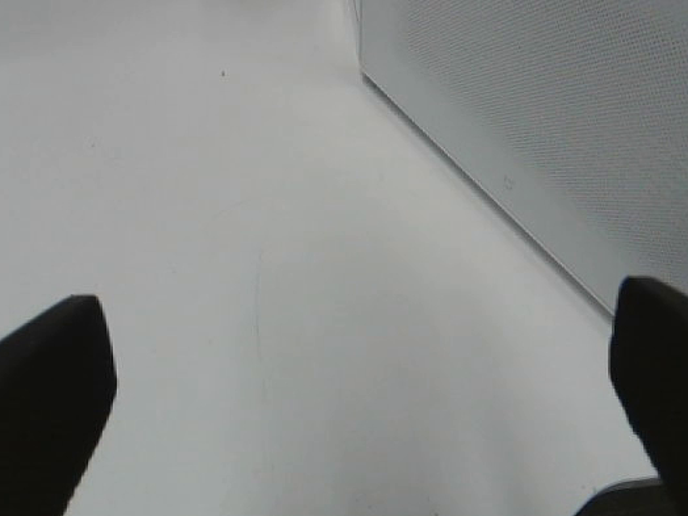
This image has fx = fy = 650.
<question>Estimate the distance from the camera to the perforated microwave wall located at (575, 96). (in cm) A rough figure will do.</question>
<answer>34 centimetres</answer>
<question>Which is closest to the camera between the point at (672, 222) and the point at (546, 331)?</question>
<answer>the point at (672, 222)</answer>
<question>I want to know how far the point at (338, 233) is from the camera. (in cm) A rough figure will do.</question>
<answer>45 centimetres</answer>
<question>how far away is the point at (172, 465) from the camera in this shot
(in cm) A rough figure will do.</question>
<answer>36 centimetres</answer>
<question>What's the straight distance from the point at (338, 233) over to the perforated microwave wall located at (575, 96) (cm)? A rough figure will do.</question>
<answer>18 centimetres</answer>
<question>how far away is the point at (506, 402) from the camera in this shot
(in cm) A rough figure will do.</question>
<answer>38 centimetres</answer>
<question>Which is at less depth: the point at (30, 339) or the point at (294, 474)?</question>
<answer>the point at (30, 339)</answer>
